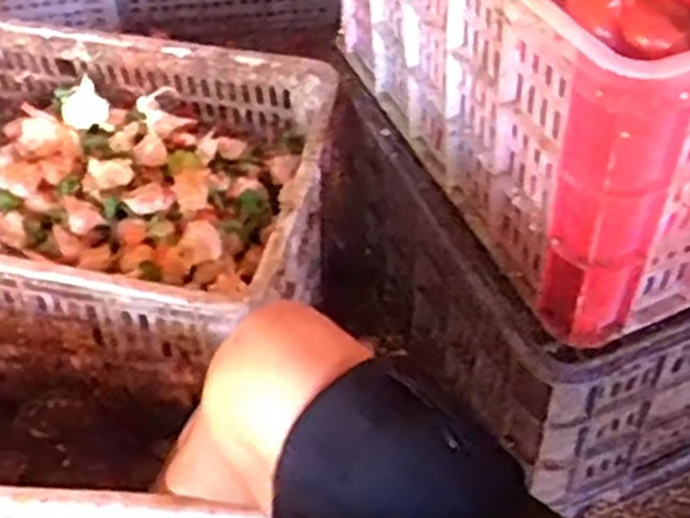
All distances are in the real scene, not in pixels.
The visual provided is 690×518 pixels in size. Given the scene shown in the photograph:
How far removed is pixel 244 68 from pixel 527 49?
469mm

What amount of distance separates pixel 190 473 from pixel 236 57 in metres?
0.51

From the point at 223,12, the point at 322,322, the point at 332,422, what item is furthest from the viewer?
the point at 223,12

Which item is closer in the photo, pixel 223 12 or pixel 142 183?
pixel 142 183

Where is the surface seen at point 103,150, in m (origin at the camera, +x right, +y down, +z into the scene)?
(-0.271, -0.123, 1.029)

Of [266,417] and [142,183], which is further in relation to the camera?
[142,183]

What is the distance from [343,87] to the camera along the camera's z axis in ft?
3.25

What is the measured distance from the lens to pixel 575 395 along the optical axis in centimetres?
77.8

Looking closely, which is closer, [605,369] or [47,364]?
[605,369]

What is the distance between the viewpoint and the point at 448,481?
1.639 ft

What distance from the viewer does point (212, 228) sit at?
3.216 feet

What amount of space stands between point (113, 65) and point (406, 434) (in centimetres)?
70.6

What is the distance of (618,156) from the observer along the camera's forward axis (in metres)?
0.59

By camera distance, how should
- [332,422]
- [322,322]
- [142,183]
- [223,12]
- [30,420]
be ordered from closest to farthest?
[332,422] < [322,322] < [30,420] < [142,183] < [223,12]

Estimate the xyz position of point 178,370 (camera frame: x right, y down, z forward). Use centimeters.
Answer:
(-15.6, 10.4, 87.5)

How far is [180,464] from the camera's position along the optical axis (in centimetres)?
66.8

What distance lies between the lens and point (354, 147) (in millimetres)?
1051

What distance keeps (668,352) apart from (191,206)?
532 mm

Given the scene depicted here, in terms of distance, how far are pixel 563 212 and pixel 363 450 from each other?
26.1 cm

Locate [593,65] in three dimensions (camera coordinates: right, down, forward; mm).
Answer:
(154, -119, 544)

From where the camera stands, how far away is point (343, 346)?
0.55 meters

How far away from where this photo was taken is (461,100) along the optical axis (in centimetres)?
76.2

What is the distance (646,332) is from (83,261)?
57.1cm
